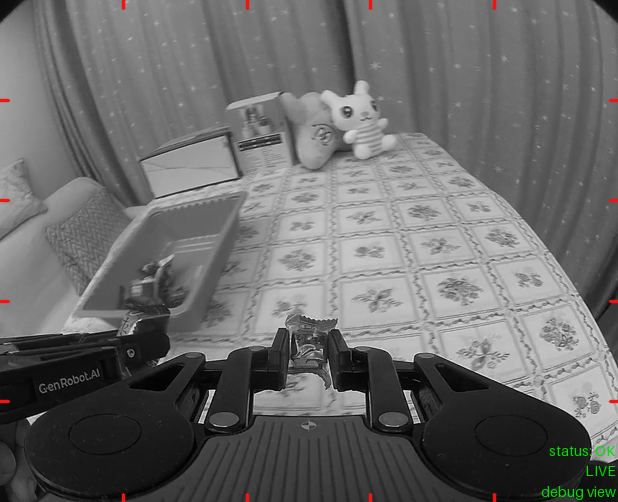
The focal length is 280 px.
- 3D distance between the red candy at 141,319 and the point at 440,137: 94.8 centimetres
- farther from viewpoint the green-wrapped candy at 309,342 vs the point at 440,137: the point at 440,137
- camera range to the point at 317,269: 38.6 centimetres
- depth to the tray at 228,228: 38.9 centimetres
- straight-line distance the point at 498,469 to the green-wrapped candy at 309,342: 10.6 centimetres
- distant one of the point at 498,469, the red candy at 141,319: the red candy at 141,319
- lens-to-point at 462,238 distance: 37.4 centimetres
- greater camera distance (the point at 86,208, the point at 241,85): the point at 86,208
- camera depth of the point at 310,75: 71.9 centimetres
